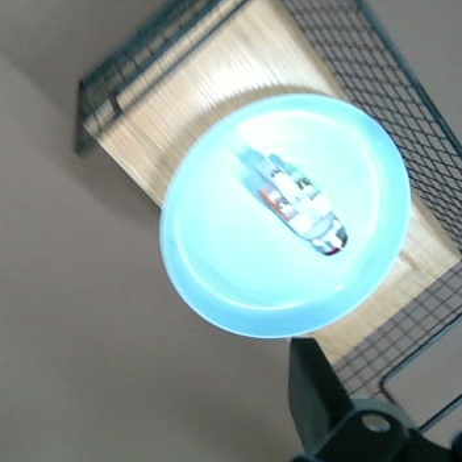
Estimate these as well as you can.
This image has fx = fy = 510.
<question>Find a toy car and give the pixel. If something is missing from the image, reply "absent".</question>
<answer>(299,204)</answer>
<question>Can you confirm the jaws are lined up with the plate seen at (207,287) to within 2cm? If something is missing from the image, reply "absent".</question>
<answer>nope</answer>
